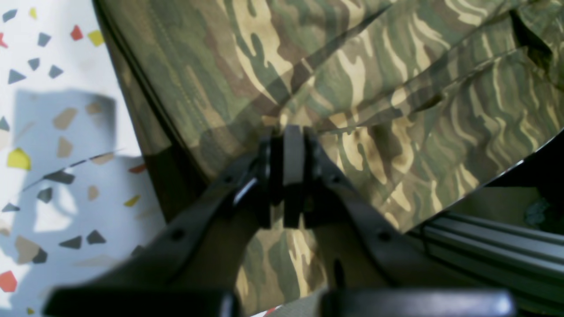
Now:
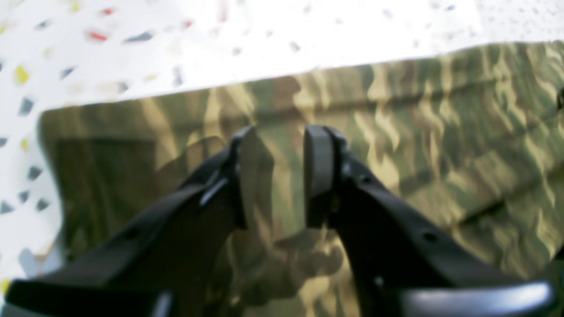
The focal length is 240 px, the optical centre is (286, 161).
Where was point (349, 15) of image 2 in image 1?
out of view
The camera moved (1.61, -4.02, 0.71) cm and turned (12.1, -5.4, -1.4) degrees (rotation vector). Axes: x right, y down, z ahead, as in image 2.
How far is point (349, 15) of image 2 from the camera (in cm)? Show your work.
In image 1: out of view, so can't triangulate
Depth by eye ~ 22.0 cm
